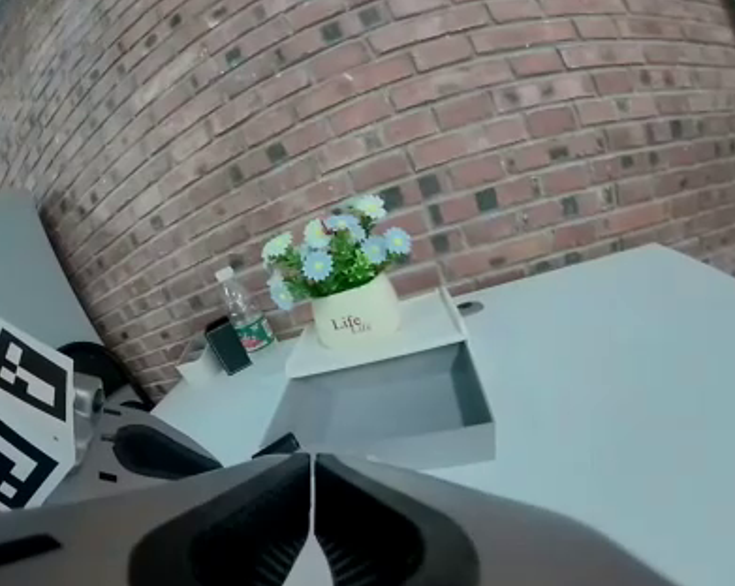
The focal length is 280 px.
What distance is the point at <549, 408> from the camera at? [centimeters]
Around 26.6 cm.
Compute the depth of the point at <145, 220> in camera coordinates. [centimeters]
The point at <145, 220> sits about 59.0 cm away.
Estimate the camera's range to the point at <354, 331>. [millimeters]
362 mm from the camera.
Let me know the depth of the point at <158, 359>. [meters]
Maybe 0.750 m.
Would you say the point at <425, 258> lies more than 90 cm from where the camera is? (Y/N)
N
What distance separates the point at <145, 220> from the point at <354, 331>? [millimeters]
It comes to 649 mm.
